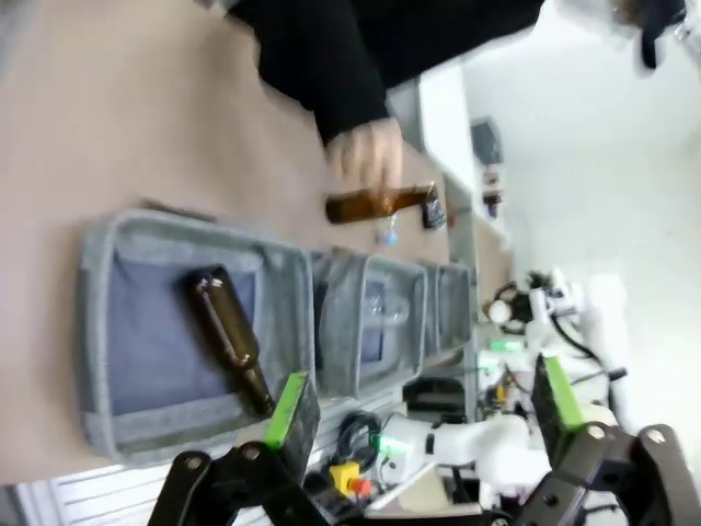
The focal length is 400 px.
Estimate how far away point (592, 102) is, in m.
2.600
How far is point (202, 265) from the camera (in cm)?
44.2
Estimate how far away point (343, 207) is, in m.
0.673
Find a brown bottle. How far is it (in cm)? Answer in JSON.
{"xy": [210, 290], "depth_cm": 42.0}
